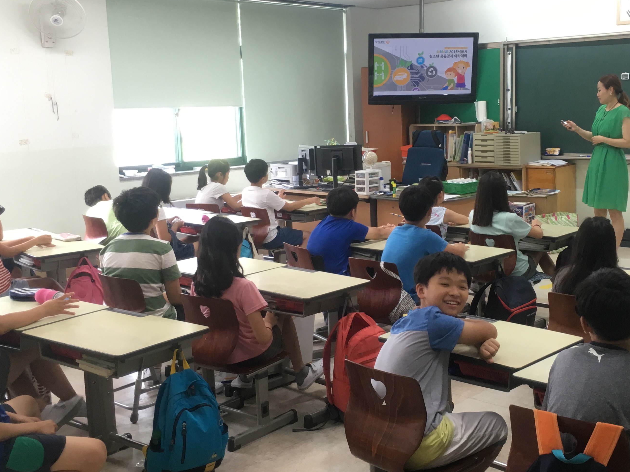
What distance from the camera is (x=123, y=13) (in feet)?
25.0

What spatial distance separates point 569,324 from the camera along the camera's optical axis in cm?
323

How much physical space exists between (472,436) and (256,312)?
1.31 m

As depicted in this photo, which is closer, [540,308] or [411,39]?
[540,308]

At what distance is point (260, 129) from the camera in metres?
8.95

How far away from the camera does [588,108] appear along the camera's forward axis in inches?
313

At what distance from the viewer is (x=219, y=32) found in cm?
841

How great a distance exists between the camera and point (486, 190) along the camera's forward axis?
15.0 ft

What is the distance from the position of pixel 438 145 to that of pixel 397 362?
262 inches

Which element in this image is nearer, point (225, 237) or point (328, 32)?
point (225, 237)

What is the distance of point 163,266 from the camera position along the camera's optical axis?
3618 mm

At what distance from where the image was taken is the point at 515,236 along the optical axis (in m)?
4.49

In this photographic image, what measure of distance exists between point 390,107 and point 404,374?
7.42 metres

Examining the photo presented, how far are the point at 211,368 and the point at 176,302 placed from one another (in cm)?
40

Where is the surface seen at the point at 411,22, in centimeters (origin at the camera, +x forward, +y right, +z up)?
(966, 126, 279)

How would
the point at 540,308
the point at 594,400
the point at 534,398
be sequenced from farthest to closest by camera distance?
the point at 540,308 → the point at 534,398 → the point at 594,400

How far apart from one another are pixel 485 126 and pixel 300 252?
196 inches

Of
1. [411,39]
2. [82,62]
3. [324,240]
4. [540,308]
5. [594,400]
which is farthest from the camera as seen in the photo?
[411,39]

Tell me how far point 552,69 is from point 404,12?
93.9 inches

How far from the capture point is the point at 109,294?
3599 millimetres

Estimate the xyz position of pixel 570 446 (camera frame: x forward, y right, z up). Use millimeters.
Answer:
(1755, 611, -504)

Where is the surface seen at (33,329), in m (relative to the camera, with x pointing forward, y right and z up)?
(3.08, -1.11, -0.37)
